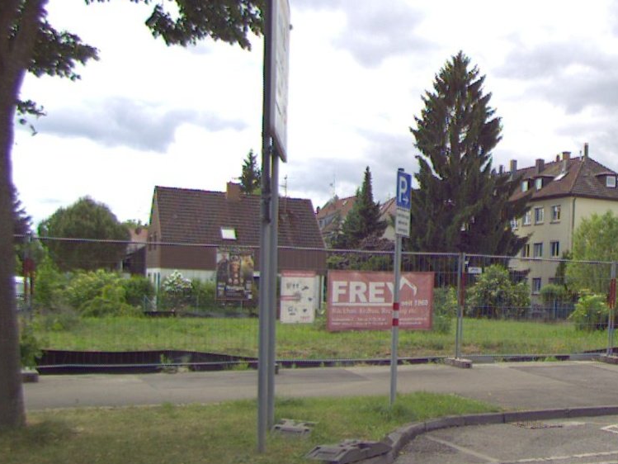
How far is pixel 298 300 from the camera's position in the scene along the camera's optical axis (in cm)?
1364

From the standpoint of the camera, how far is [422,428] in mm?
8787

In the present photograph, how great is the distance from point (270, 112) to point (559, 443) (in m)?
4.23

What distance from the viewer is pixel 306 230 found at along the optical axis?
195ft

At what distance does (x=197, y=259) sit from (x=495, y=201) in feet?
70.5

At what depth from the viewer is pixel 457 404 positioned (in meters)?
9.86

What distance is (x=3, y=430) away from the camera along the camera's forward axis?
7.28m

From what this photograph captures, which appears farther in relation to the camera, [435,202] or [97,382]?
[435,202]

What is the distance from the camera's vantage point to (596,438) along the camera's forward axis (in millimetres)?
8162

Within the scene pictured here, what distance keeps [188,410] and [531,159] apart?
224 ft

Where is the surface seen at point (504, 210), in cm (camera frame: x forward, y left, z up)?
(6367, -1560, 177)

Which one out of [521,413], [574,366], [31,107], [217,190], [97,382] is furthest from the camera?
[217,190]

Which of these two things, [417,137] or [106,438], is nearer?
[106,438]

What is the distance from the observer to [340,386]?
11325 mm

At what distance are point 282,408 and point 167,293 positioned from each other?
43812 millimetres

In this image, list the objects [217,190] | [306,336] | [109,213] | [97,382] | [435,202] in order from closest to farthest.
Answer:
[97,382] → [306,336] → [217,190] → [435,202] → [109,213]

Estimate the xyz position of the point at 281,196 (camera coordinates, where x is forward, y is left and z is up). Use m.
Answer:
(61.32, 1.79, 2.42)

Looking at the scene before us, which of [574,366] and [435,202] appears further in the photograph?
[435,202]

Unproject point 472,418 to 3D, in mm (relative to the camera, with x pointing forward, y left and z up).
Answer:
(9544, -1962, -2157)

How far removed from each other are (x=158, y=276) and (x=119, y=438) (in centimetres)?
4791

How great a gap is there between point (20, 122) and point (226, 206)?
51961 mm

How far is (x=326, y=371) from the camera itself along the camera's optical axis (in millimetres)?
12786

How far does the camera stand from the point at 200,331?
2790 centimetres
